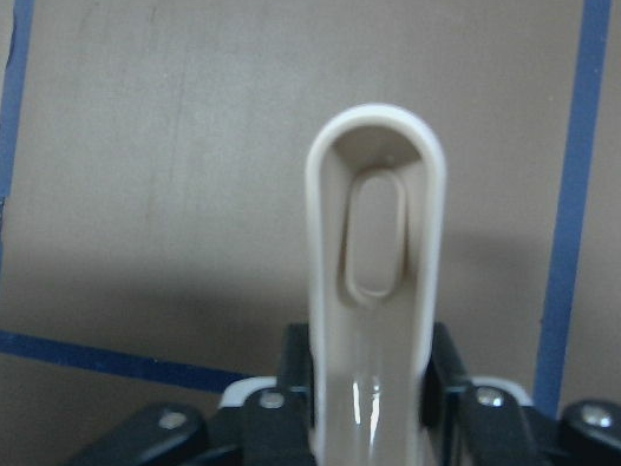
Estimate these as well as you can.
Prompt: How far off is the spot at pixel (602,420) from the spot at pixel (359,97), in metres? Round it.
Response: Approx. 0.15 metres

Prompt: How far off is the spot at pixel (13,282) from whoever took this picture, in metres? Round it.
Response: Approx. 0.25 metres

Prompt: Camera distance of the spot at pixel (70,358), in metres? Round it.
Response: Approx. 0.24 metres

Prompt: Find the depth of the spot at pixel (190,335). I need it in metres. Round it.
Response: Approx. 0.23 metres

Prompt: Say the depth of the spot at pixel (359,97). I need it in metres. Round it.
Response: Approx. 0.22 metres

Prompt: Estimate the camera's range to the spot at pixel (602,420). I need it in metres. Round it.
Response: Approx. 0.10 metres

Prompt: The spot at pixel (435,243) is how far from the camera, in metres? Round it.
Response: Approx. 0.17 metres

